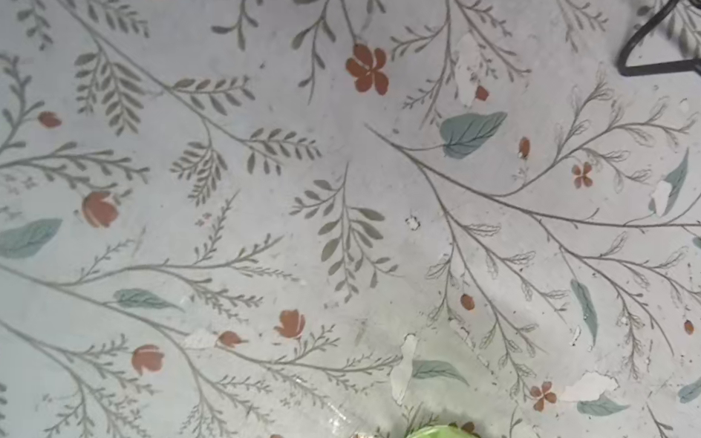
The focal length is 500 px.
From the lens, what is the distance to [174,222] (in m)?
0.21

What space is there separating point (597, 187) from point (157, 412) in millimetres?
218

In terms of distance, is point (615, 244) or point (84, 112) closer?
point (84, 112)

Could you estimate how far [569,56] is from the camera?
22.9 centimetres

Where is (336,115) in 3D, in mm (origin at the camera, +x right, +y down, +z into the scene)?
(-4, -38, 218)

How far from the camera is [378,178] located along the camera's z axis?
0.722ft

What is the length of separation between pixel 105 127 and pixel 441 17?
13.7 centimetres

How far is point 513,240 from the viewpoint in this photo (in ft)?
0.74

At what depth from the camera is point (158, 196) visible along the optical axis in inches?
8.32

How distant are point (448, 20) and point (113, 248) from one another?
160mm

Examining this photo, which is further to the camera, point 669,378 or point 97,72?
point 669,378

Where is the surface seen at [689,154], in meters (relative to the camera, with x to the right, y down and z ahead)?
(0.172, -0.032, 0.236)

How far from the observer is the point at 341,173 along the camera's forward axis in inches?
8.60

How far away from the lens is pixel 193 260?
21.3 centimetres

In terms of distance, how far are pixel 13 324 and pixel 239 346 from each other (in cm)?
7.9

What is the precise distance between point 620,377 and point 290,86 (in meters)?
0.21

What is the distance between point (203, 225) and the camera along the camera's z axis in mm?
213

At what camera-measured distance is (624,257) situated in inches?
9.19

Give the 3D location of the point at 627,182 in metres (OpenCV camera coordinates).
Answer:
(0.137, -0.017, 0.233)

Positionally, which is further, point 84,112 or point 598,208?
point 598,208

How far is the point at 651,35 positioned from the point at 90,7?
23.5 centimetres
